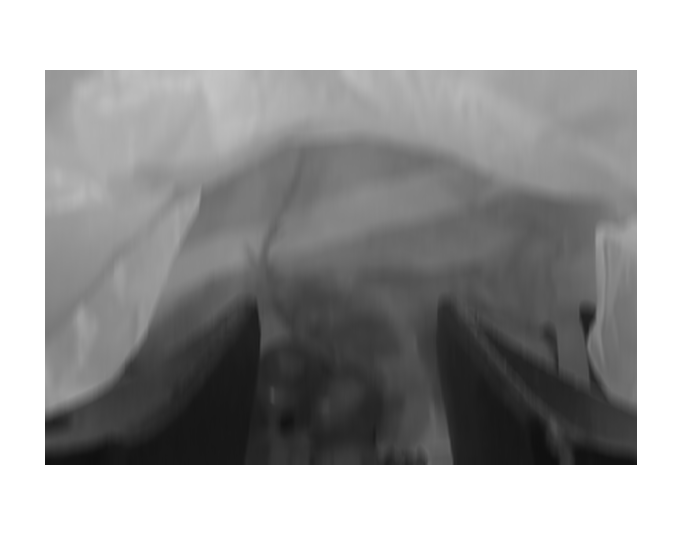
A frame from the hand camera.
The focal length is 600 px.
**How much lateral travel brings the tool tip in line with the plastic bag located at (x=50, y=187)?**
left: 7.5 cm

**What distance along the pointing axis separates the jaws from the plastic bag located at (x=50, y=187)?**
2.3 cm

